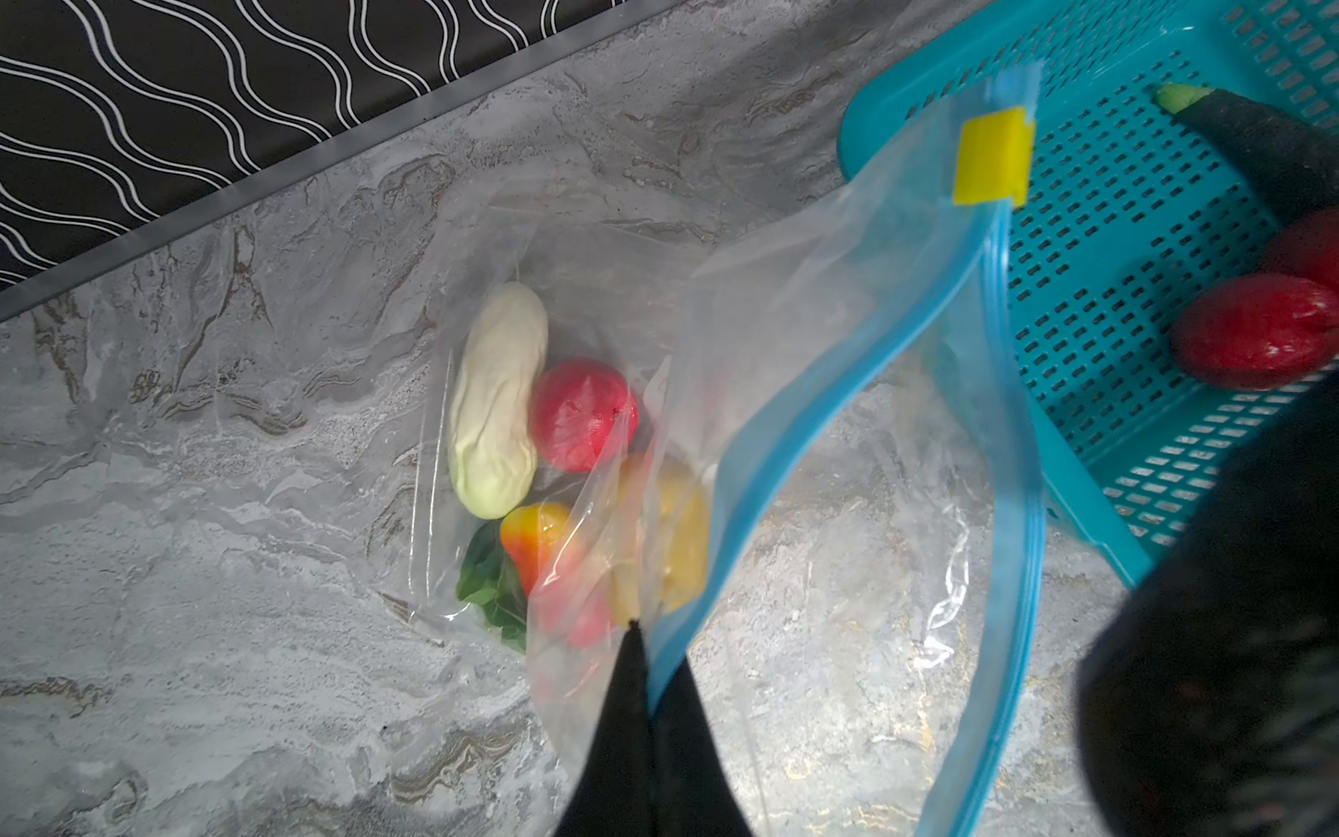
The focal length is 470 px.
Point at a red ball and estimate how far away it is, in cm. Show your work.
Pixel: (583, 402)
Edges: (535, 443), (626, 382)
Apparent span = √((626 - 535)² + (443 - 382)²) = 110 px
True span ≈ 6.0 cm
Depth = focal length · true span / apparent span = 470 · 6.0 / 110 = 25.6 cm
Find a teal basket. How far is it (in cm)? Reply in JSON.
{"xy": [1141, 222], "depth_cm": 30.2}
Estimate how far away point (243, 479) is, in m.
0.30
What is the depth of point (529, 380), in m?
0.27
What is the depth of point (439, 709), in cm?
28.1
